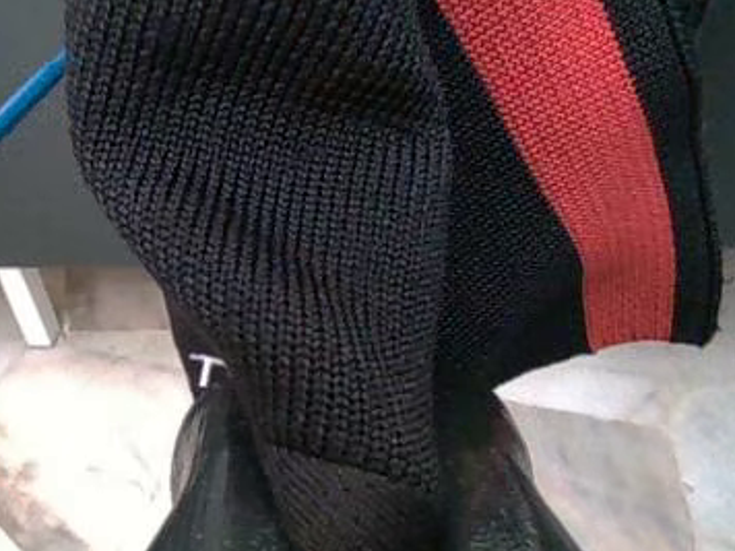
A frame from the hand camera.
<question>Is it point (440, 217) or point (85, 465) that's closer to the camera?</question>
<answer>point (440, 217)</answer>
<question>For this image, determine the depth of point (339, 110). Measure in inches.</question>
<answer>2.7</answer>
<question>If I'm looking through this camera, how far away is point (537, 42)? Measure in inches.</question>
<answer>3.4</answer>
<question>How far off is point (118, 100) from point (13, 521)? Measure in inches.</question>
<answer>37.5</answer>
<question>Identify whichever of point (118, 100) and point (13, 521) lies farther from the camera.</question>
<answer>point (13, 521)</answer>
